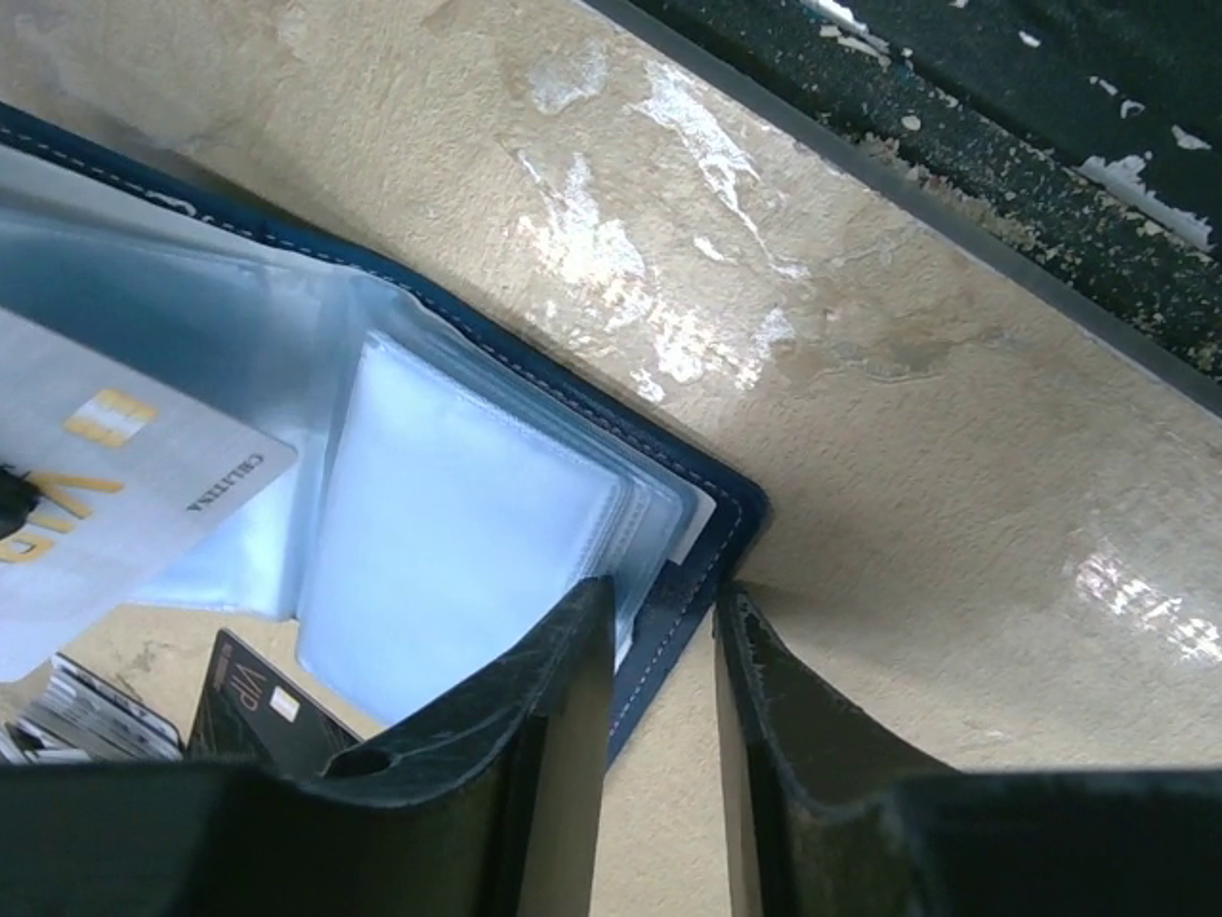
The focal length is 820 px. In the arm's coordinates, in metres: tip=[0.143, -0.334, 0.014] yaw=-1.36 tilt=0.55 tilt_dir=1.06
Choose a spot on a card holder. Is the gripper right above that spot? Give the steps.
Card holder: at (0, 157)
Where the gripper would land: (665, 598)
Gap right in the image ≈ -0.097 m
Gap up in the image ≈ 0.073 m
Image right, in the arm's axes = (cos(yaw), sin(yaw)) = (cos(-1.36), sin(-1.36)) = (0.209, -0.978)
Image up, in the arm's axes = (-sin(yaw), cos(yaw)) = (0.978, 0.209)
Move = gap right * image right + gap up * image up = -0.097 * (0.209, -0.978) + 0.073 * (0.978, 0.209) = (0.051, 0.110) m
Target = tip + move = (0.143, -0.334) + (0.051, 0.110) = (0.194, -0.224) m
Distance to move = sqrt(0.051^2 + 0.110^2) = 0.121 m
Lined up (within 0.02 m)? 0.121 >= 0.02, so no
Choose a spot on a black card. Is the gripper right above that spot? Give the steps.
Black card: at (264, 725)
Where the gripper would land: (665, 598)
Gap right in the image ≈ -0.132 m
Gap up in the image ≈ -0.089 m
Image right, in the arm's axes = (cos(yaw), sin(yaw)) = (cos(-1.36), sin(-1.36)) = (0.209, -0.978)
Image up, in the arm's axes = (-sin(yaw), cos(yaw)) = (0.978, 0.209)
Move = gap right * image right + gap up * image up = -0.132 * (0.209, -0.978) + (-0.089) * (0.978, 0.209) = (-0.115, 0.110) m
Target = tip + move = (0.143, -0.334) + (-0.115, 0.110) = (0.028, -0.224) m
Distance to move = sqrt((-0.115)^2 + 0.110^2) = 0.159 m
Lined up (within 0.02 m)? 0.159 >= 0.02, so no
